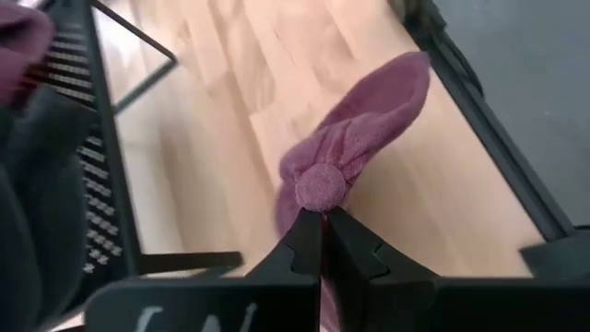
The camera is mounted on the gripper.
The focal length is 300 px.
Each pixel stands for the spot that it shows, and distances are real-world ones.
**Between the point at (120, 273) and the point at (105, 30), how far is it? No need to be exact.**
19 in

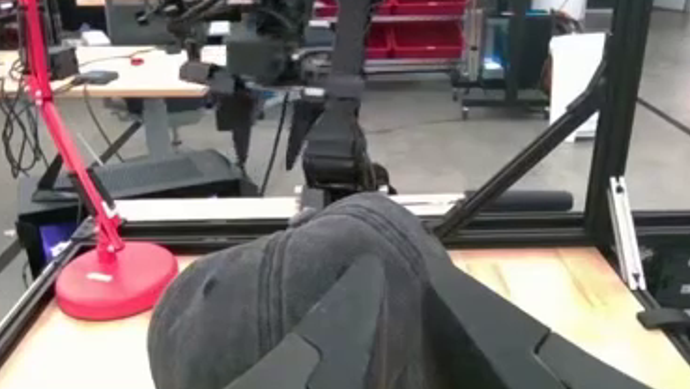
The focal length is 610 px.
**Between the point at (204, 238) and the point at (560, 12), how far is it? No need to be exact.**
137 in

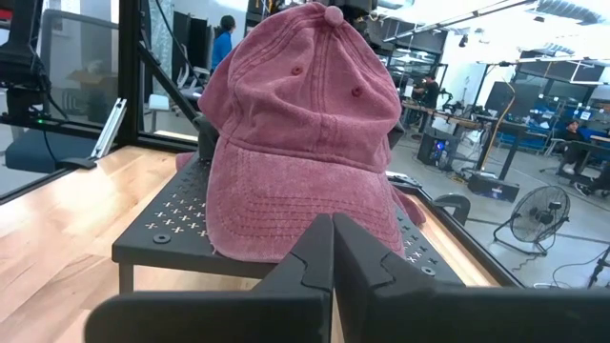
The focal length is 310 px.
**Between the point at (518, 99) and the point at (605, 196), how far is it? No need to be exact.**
82 in

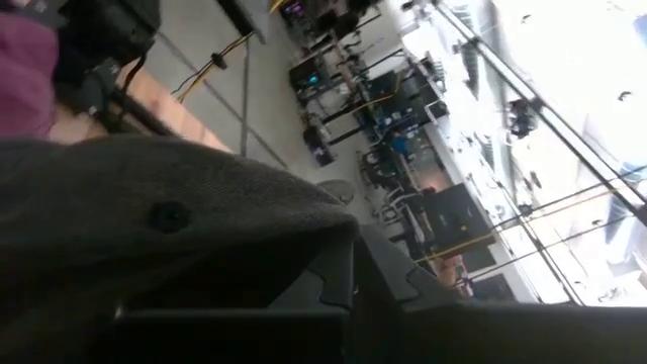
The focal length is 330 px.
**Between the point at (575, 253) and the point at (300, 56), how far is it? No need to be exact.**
202 in

